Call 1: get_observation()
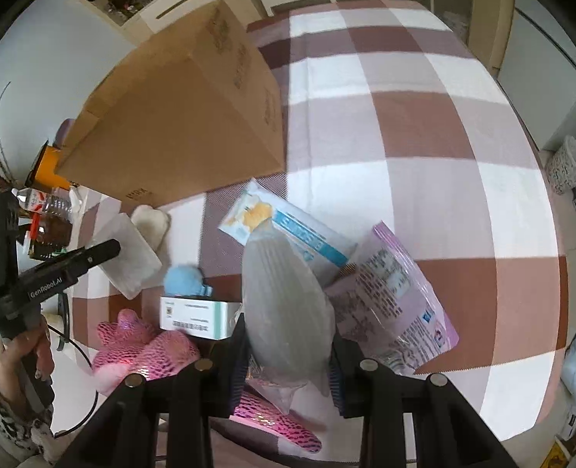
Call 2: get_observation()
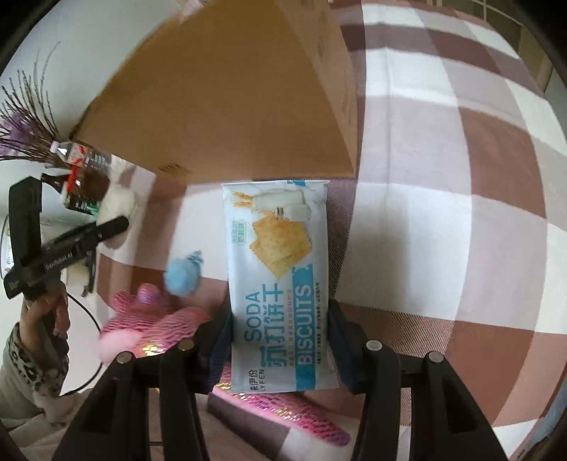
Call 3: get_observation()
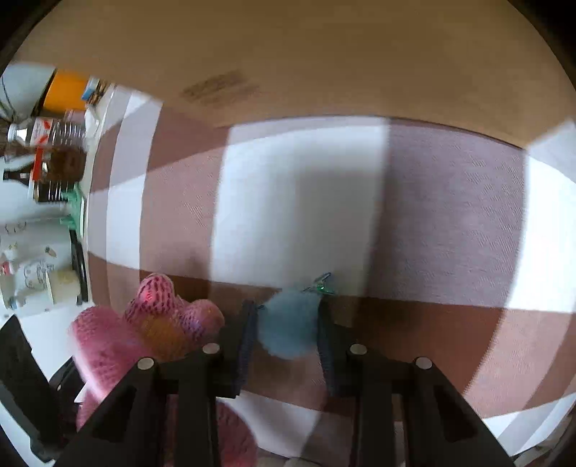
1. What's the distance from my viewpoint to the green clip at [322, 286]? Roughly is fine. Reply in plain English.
Somewhere near 13 cm.
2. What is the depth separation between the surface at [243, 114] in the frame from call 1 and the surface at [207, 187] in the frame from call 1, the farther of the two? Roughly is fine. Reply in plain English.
Roughly 10 cm farther from the camera.
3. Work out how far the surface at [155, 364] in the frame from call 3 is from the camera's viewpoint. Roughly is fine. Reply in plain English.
The camera is 6 cm from the surface at [155, 364] in the frame from call 3.
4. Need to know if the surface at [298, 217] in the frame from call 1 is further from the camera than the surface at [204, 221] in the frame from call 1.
no
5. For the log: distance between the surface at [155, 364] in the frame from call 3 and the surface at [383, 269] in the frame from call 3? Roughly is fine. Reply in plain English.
About 12 cm, straight-line.
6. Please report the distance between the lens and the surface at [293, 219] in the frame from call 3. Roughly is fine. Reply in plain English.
13 cm from the camera.
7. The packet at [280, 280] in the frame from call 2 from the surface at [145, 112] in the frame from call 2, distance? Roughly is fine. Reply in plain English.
I get 14 cm.
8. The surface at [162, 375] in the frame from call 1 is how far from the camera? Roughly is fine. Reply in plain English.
15 cm.
